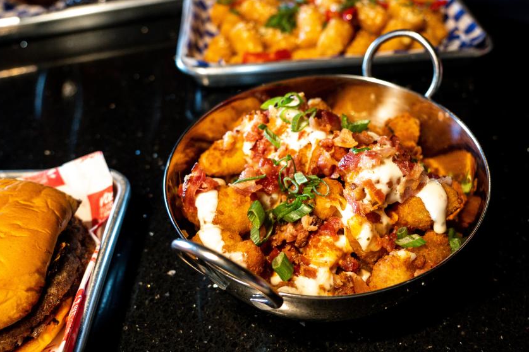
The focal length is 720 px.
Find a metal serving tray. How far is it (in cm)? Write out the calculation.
Position in the image: (294, 66)
Endpoints: (178, 41), (479, 26)
Size in pixels = √((479 - 178)² + (41 - 26)²) = 301 px
Actual size ≈ 22.5 cm
Depth = focal length · actual size / size in pixels = 720 · 22.5 / 301 = 53.8 cm
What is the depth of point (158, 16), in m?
0.669
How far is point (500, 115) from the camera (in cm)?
50.4
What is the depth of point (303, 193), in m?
0.376
